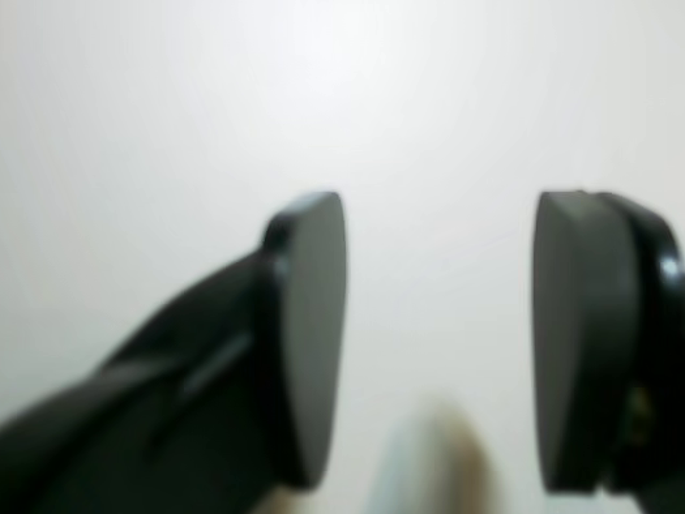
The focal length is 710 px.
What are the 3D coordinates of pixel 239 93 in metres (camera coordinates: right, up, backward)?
(-0.022, 0.036, -0.163)

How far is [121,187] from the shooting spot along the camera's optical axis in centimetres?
15.6

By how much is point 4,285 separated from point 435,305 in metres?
0.087

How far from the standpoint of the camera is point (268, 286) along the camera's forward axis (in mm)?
90

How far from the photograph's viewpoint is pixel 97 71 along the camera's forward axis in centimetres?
16.2

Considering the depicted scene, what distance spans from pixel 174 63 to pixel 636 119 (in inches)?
4.32

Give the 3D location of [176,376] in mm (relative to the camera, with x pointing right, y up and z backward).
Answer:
(-18, -13, -82)

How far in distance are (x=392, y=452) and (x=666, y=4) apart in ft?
0.443

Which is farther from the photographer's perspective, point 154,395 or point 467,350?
point 467,350

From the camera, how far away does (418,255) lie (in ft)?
0.517

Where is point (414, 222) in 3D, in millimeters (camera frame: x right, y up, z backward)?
(17, 8, -159)

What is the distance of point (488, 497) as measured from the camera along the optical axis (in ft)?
0.488

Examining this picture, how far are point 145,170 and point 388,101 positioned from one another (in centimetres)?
5.5

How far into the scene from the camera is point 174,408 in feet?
0.264

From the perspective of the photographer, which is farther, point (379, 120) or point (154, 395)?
point (379, 120)

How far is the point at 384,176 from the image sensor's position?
0.161 metres

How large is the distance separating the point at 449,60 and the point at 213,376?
0.362ft

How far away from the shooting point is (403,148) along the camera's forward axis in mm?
163

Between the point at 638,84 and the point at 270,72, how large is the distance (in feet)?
0.297

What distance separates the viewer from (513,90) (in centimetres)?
16.8
